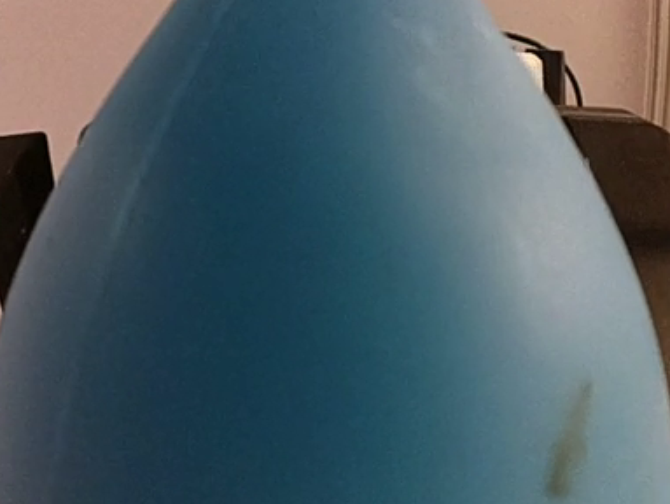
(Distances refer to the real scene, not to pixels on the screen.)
Straight-line distance, point (662, 7) to point (116, 473): 0.821 metres.
Between the bowl at (319, 392) and point (2, 161), the one that comes first in depth is the bowl at (319, 392).
Point (249, 286) sits 0.050 metres from the camera.
For point (116, 473) versus point (662, 7), closer to the camera is point (116, 473).
Straight-line distance, point (471, 223) to the bowl at (319, 392): 0.020 metres.
distance from point (513, 454) to point (2, 161) is roughly 0.086 metres
Seen from the camera, point (471, 223) lies at a depth of 0.052 metres.
The range from the camera to point (373, 147) is 0.053 metres.
